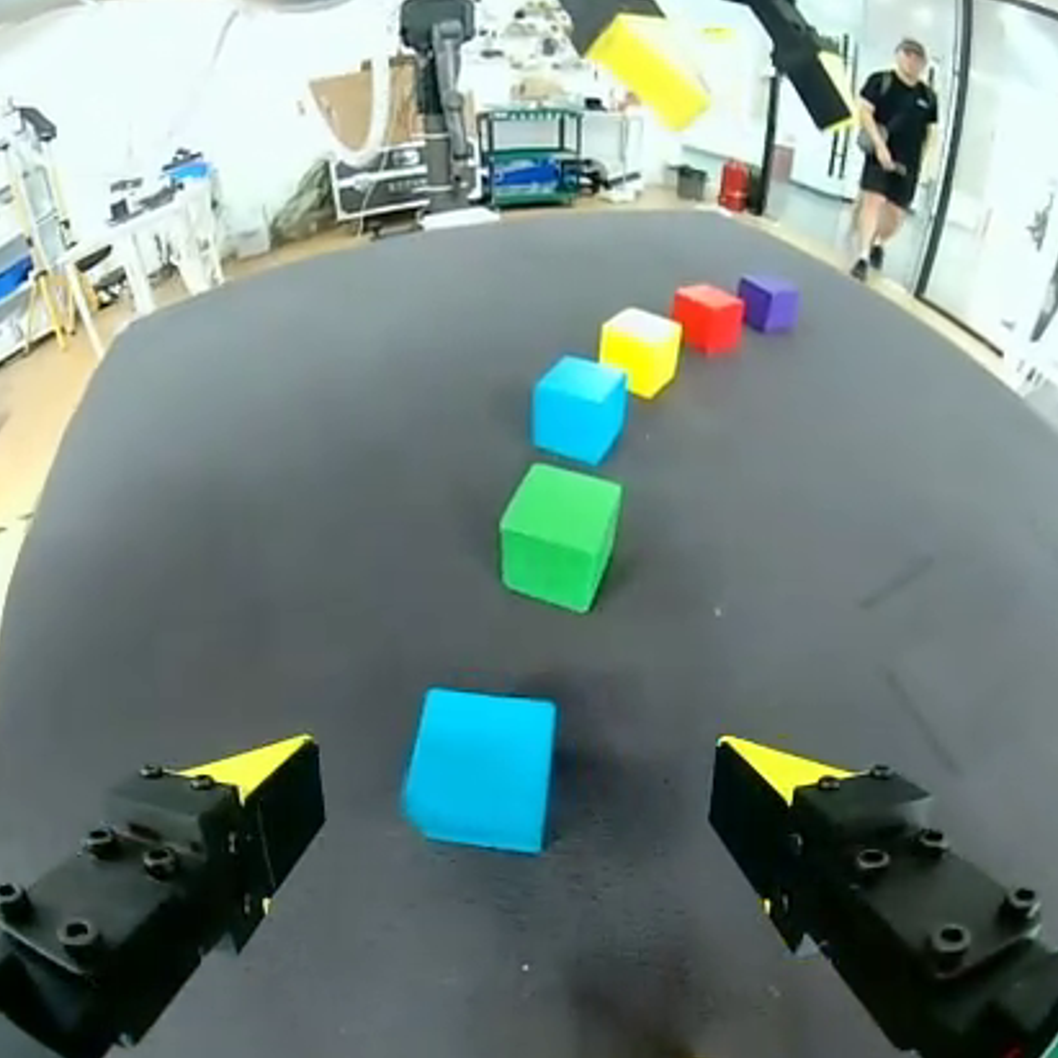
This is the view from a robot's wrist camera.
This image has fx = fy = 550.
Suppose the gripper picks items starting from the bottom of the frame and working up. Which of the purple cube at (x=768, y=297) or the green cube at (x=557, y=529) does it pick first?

The green cube

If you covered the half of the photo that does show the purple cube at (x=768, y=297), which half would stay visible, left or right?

Left

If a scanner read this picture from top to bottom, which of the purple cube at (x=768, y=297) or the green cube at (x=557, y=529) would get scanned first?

The purple cube

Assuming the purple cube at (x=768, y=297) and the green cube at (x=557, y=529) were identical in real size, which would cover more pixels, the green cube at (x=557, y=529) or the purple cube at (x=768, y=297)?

The green cube

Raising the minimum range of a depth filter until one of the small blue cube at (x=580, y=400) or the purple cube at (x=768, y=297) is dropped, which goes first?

The small blue cube

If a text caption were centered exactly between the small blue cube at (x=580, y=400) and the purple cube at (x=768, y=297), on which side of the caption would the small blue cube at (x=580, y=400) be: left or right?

Left

